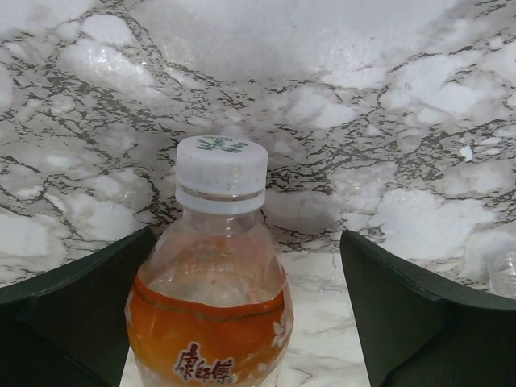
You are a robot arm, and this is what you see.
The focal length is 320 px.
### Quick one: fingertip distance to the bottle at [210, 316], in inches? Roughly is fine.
2 in

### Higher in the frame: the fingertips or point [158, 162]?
point [158, 162]

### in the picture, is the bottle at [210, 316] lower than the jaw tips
yes

